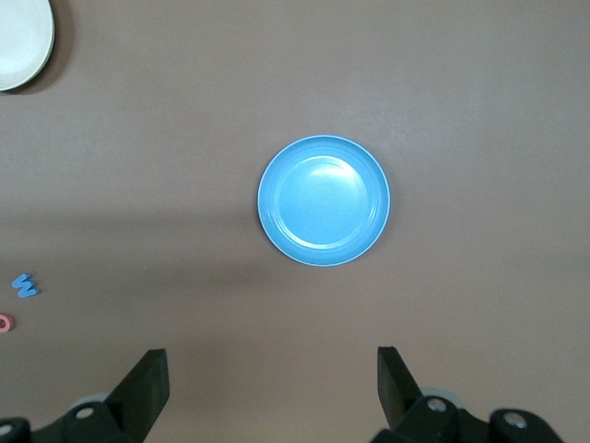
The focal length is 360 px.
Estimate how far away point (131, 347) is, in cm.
60.9
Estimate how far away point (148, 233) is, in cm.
57.6
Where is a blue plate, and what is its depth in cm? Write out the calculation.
Position in the image: (324, 189)
Edge pixels: (258, 200), (389, 200)
Size in the image = 389 - 258 = 131 px
Real size: about 19.6 cm
Depth = focal length * real size / size in the image = 360 * 19.6 / 131 = 53.9 cm
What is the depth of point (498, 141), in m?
0.535
